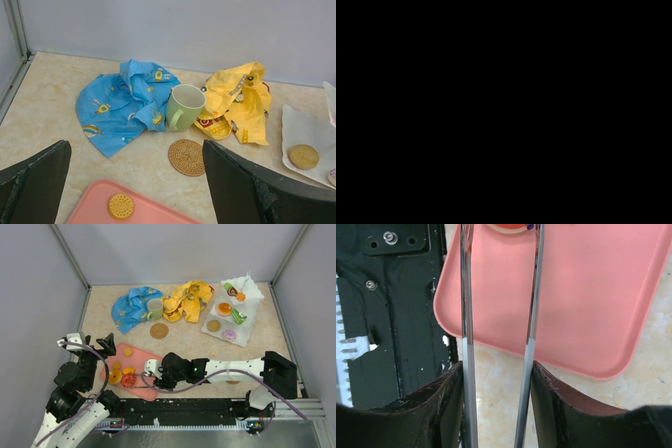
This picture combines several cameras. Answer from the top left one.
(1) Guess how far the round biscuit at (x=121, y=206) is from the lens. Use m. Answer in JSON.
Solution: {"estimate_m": 0.435}
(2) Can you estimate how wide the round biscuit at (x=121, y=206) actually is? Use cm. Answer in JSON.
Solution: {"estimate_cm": 4.7}
